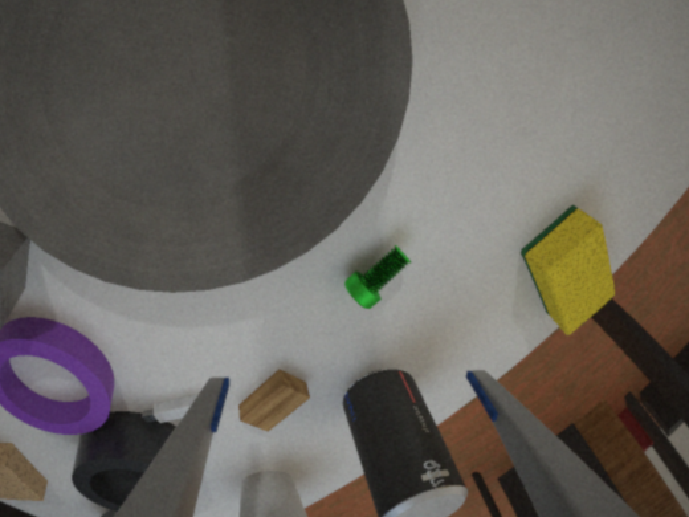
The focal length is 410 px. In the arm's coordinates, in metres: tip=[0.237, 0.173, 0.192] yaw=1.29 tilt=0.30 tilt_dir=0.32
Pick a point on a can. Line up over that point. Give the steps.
Can: pixel (402, 452)
Going straight down, the gripper lands at: (309, 262)
Offset right in the picture ≈ 0.048 m
Offset up in the picture ≈ -0.108 m
Picture right, in the arm's axes = (cos(yaw), sin(yaw)) = (cos(1.29), sin(1.29)) = (0.277, 0.961)
Picture up, in the arm's axes = (-sin(yaw), cos(yaw)) = (-0.961, 0.277)
Move = offset right × picture right + offset up × picture up = 0.048 × (0.277, 0.961) + (-0.108) × (-0.961, 0.277) = (0.117, 0.016) m
Goal = tip + move = (0.237, 0.173) + (0.117, 0.016) = (0.354, 0.189) m
Length of the move = √(0.117² + 0.016²) = 0.118 m
Lined up already (within 0.02 m)? 0.118 ≥ 0.02, so no
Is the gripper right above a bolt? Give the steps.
Bolt: pixel (375, 279)
Going straight down, the gripper lands at: (309, 262)
Offset right in the picture ≈ 0.039 m
Offset up in the picture ≈ -0.006 m
Picture right, in the arm's axes = (cos(yaw), sin(yaw)) = (cos(1.29), sin(1.29)) = (0.277, 0.961)
Picture up, in the arm's axes = (-sin(yaw), cos(yaw)) = (-0.961, 0.277)
Move = offset right × picture right + offset up × picture up = 0.039 × (0.277, 0.961) + (-0.006) × (-0.961, 0.277) = (0.017, 0.036) m
Goal = tip + move = (0.237, 0.173) + (0.017, 0.036) = (0.254, 0.209) m
Length of the move = √(0.017² + 0.036²) = 0.040 m
Lined up (within 0.02 m)? 0.040 ≥ 0.02, so no
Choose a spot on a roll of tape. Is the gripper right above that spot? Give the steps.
Roll of tape: pixel (58, 350)
Going straight down, the gripper lands at: (309, 262)
Offset right in the picture ≈ -0.172 m
Offset up in the picture ≈ -0.031 m
Picture right, in the arm's axes = (cos(yaw), sin(yaw)) = (cos(1.29), sin(1.29)) = (0.277, 0.961)
Picture up, in the arm's axes = (-sin(yaw), cos(yaw)) = (-0.961, 0.277)
Move = offset right × picture right + offset up × picture up = -0.172 × (0.277, 0.961) + (-0.031) × (-0.961, 0.277) = (-0.018, -0.174) m
Goal = tip + move = (0.237, 0.173) + (-0.018, -0.174) = (0.219, -0.001) m
Length of the move = √((-0.018)² + (-0.174)²) = 0.175 m
Lined up (within 0.02 m)? 0.175 ≥ 0.02, so no
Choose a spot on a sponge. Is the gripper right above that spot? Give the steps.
Sponge: pixel (570, 268)
Going straight down, the gripper lands at: (309, 262)
Offset right in the picture ≈ 0.190 m
Offset up in the picture ≈ -0.007 m
Picture right, in the arm's axes = (cos(yaw), sin(yaw)) = (cos(1.29), sin(1.29)) = (0.277, 0.961)
Picture up, in the arm's axes = (-sin(yaw), cos(yaw)) = (-0.961, 0.277)
Move = offset right × picture right + offset up × picture up = 0.190 × (0.277, 0.961) + (-0.007) × (-0.961, 0.277) = (0.059, 0.181) m
Goal = tip + move = (0.237, 0.173) + (0.059, 0.181) = (0.296, 0.354) m
Length of the move = √(0.059² + 0.181²) = 0.190 m
Lined up (within 0.02 m)? 0.190 ≥ 0.02, so no
